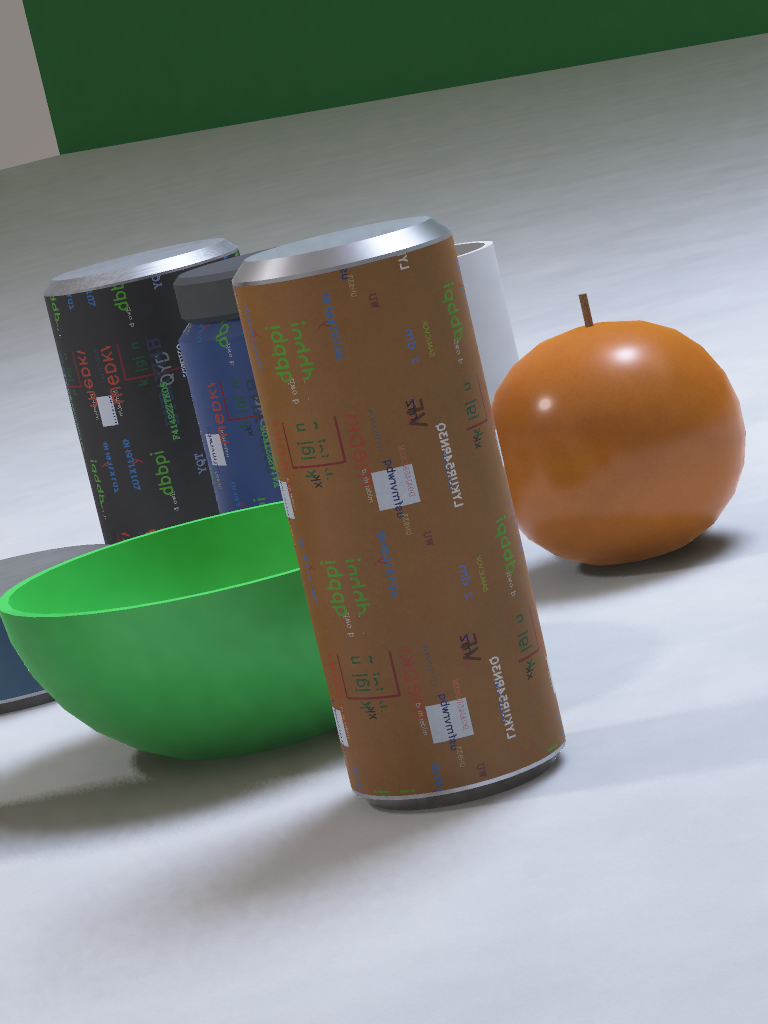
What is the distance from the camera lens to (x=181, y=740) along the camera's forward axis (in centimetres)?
84.2

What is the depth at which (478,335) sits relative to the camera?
3.763 feet

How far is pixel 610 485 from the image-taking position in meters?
0.953

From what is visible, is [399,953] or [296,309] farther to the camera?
[296,309]

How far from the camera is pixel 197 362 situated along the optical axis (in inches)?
39.96

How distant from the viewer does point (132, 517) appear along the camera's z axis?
1176mm

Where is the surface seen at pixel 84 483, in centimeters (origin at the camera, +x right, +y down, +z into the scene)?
(-13.5, -1.3, 145.3)

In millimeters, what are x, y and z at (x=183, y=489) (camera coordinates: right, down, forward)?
(-73, -8, 1168)

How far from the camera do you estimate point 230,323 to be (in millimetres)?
1006

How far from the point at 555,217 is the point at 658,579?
1318 millimetres

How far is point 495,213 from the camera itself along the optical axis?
240.6 centimetres

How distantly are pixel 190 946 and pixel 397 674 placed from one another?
0.091 metres

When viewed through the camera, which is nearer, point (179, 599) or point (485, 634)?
point (485, 634)

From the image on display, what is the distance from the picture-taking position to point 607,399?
0.953 m

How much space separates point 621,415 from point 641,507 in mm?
28

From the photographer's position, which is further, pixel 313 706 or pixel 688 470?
pixel 688 470

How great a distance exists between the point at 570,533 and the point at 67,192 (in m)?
3.480

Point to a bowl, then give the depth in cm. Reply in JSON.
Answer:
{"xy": [181, 649], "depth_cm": 81.7}
